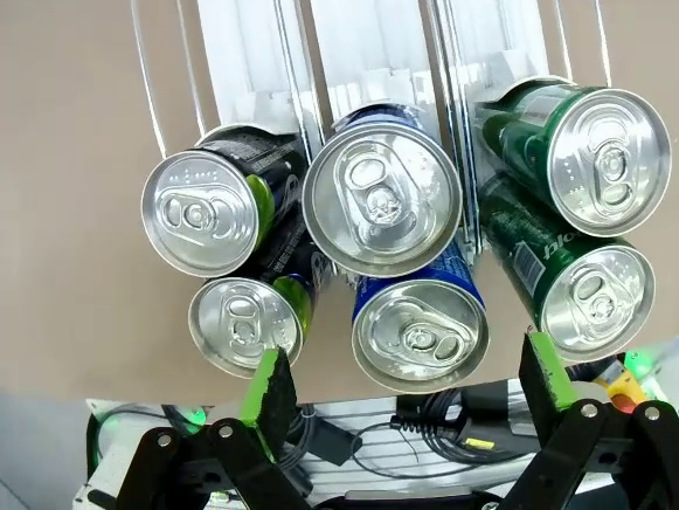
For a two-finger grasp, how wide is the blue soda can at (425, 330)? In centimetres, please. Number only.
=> 5.1
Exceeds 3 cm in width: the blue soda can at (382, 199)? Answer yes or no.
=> yes
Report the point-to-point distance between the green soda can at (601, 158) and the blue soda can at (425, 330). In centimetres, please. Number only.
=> 8.5
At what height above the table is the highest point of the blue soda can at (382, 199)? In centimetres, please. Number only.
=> 14.3
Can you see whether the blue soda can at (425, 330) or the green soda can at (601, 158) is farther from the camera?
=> blue soda can
